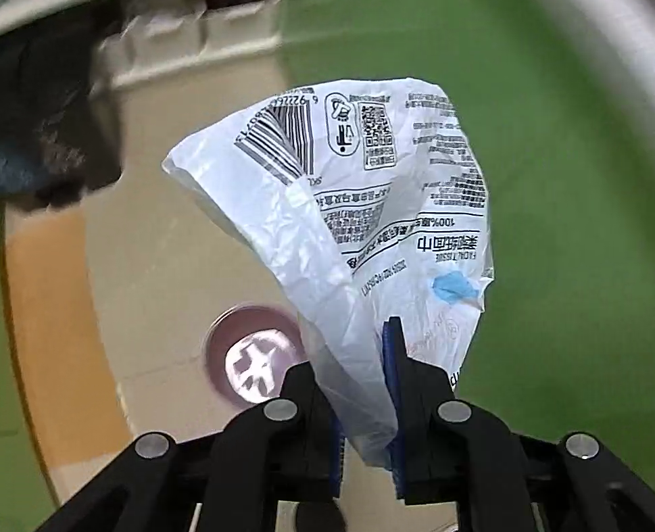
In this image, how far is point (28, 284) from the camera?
2.882 ft

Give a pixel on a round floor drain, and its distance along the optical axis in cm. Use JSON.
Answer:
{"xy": [254, 359], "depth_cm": 83.4}

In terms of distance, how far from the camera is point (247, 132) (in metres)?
0.094

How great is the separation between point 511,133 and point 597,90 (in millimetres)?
128

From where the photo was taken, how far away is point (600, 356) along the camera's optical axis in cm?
34.4

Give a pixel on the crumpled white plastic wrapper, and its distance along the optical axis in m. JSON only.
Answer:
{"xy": [362, 211], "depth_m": 0.125}

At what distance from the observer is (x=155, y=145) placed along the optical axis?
104.5 centimetres

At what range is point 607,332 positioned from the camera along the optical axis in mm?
326

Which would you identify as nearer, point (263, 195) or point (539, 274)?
point (263, 195)

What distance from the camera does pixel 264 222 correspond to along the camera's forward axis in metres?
0.086

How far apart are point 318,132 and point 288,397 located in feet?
0.226

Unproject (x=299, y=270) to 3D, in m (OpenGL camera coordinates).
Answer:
(-0.006, -0.001, -0.084)

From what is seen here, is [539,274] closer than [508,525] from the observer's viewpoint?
No

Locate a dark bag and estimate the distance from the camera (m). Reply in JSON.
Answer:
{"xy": [31, 130], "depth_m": 0.667}

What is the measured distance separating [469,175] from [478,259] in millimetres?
36

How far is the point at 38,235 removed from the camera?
921 mm

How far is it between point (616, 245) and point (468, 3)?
0.282 metres

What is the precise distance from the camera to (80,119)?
733mm

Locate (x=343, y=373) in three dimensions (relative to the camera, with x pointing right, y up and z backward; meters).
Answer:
(0.003, -0.022, -0.082)

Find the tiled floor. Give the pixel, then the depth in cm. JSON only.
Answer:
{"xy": [159, 265], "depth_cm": 94.9}

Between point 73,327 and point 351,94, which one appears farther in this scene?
point 73,327
